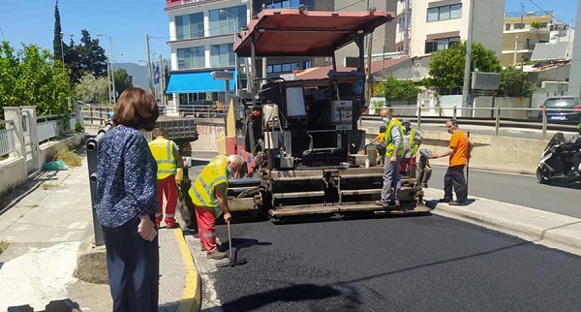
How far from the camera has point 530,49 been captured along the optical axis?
5669 cm

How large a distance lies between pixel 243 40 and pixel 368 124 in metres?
14.9

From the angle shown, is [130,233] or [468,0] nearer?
[130,233]

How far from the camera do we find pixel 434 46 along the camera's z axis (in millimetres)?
44656

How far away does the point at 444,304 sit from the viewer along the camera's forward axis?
409 centimetres

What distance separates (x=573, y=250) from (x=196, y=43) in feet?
150

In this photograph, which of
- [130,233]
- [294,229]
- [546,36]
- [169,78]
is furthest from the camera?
[546,36]

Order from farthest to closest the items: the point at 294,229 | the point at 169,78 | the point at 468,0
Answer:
the point at 169,78 > the point at 468,0 > the point at 294,229

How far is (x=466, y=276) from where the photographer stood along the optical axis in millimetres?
4746

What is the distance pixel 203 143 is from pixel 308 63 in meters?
20.9

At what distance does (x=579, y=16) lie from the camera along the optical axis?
24.6 meters

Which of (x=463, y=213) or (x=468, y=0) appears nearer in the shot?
(x=463, y=213)

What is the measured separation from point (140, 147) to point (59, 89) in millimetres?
12066

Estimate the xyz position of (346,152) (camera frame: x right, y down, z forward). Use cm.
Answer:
(99, -6, 798)

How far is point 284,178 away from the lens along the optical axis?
686cm

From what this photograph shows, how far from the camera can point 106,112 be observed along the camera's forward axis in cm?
3069

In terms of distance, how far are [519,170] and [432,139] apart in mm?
3786

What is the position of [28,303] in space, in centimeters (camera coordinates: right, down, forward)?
(-221, 124, 379)

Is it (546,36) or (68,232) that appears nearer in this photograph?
(68,232)

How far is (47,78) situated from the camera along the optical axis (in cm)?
1239

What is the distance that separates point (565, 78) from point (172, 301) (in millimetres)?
45316

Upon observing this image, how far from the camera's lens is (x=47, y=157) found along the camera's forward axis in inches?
433

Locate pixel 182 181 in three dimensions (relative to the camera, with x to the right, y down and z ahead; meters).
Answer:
(-1.63, 0.39, 6.78)
